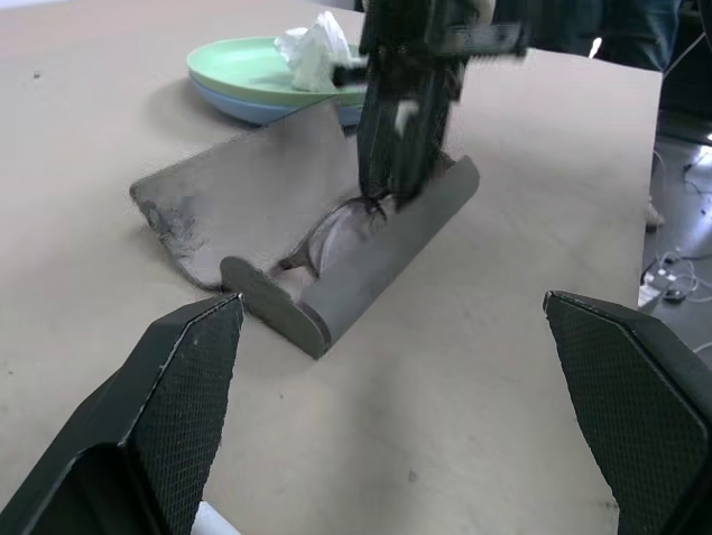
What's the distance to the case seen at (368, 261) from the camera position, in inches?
around 7.9 inches

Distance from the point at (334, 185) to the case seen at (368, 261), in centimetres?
around 8.4 centimetres

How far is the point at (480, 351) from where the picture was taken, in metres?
around 0.184 metres

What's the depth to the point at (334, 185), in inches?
around 10.5 inches

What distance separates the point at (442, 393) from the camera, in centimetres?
around 16.8 centimetres

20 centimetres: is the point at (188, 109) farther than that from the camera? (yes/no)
yes

